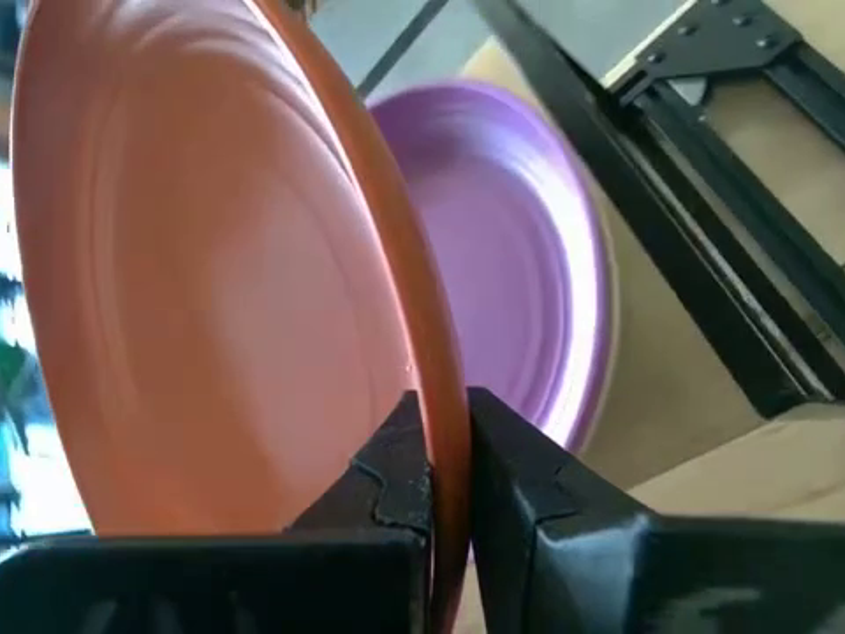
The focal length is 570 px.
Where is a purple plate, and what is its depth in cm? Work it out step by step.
Location: (492, 168)
Edges: (456, 82), (583, 439)
Size in pixels = sqrt((583 - 456)^2 + (439 - 82)^2) = 379 px
Actual size: about 13.7 cm
Distance from the camera = focal length * actual size / size in pixels = 570 * 13.7 / 379 = 20.6 cm
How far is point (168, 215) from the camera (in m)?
0.18
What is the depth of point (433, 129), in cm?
23.3
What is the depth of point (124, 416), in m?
0.20
